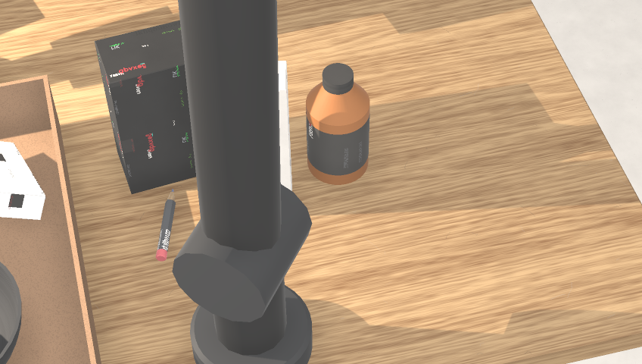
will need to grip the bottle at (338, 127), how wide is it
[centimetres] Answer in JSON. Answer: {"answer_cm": 6.1}
